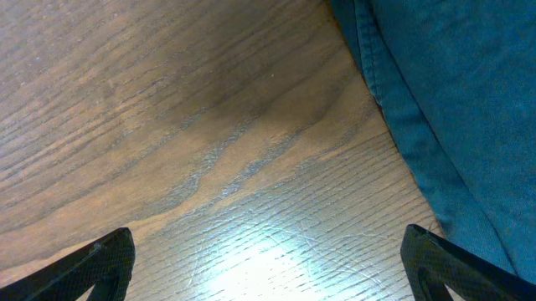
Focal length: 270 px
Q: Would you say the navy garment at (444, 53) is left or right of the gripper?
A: right
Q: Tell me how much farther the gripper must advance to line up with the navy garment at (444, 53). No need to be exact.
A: approx. 9 centimetres
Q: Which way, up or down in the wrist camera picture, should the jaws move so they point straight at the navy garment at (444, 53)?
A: up
